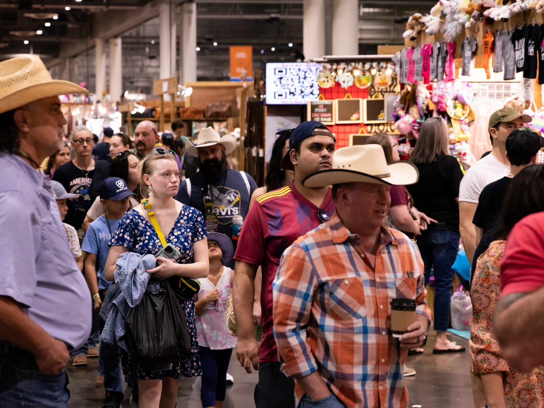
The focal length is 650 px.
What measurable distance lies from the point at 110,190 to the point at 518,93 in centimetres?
543

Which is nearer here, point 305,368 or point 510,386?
point 305,368

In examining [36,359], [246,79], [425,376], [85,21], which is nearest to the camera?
[36,359]

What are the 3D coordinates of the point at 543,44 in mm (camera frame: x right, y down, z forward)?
(2103, -1240, 5076)

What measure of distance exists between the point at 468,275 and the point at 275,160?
1680 mm

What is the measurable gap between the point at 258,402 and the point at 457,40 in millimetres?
4934

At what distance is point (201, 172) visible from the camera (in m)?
4.94

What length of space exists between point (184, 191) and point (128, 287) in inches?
64.7

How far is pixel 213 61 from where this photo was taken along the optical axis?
32.4m

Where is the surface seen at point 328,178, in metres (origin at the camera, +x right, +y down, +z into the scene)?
(0.20, -0.09, 2.24)

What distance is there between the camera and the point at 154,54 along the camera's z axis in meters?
31.0

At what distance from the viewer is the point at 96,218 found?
16.7 feet

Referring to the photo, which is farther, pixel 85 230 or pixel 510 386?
pixel 85 230

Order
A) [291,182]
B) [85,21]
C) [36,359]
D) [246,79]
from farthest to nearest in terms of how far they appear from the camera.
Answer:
[85,21] → [246,79] → [291,182] → [36,359]

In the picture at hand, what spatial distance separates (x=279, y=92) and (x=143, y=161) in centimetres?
629

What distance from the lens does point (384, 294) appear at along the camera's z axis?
212cm

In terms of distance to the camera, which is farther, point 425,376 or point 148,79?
point 148,79

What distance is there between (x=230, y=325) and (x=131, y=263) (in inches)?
33.5

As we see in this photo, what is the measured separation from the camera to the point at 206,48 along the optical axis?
27.7 m

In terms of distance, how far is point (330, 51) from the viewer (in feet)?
73.0

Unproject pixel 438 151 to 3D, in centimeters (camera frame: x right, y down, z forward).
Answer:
(148, -46, 581)

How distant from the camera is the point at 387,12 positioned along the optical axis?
74.0 ft

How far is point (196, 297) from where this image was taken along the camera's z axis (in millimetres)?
4152
